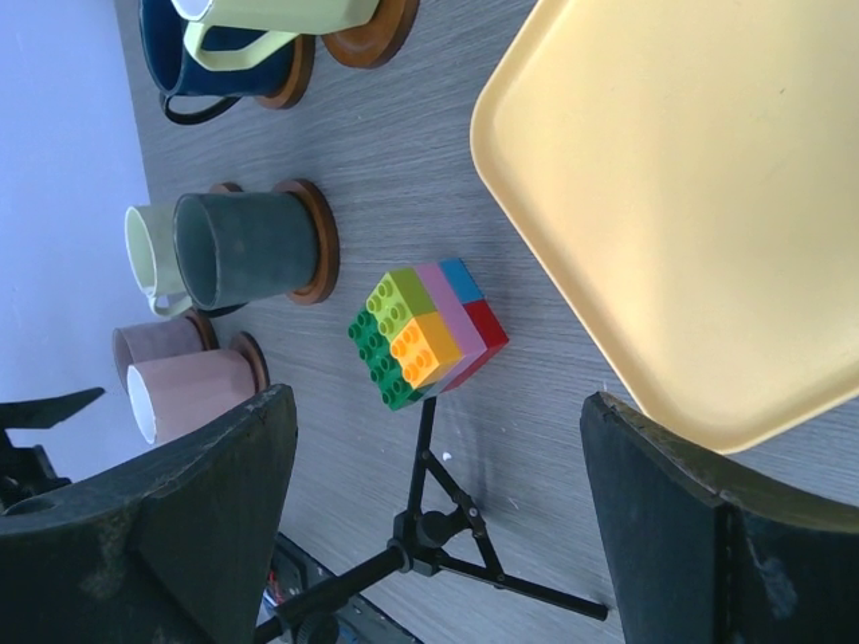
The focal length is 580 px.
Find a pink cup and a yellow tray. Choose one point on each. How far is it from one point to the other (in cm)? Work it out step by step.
Pink cup: at (189, 388), depth ~ 58.7 cm
Yellow tray: at (750, 157), depth ~ 23.3 cm
Gap in the image plane ~ 40.6 cm
Depth gap = 58.7 - 23.3 = 35.4 cm
Total distance = sqrt(gap in the image plane**2 + depth gap**2) = sqrt(40.6**2 + 35.4**2) = 53.9 cm
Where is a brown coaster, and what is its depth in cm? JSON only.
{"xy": [363, 46], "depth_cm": 37.9}
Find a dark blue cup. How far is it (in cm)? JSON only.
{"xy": [181, 79], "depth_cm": 40.8}
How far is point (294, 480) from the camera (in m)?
0.635
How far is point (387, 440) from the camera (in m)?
0.479
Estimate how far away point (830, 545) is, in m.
0.053
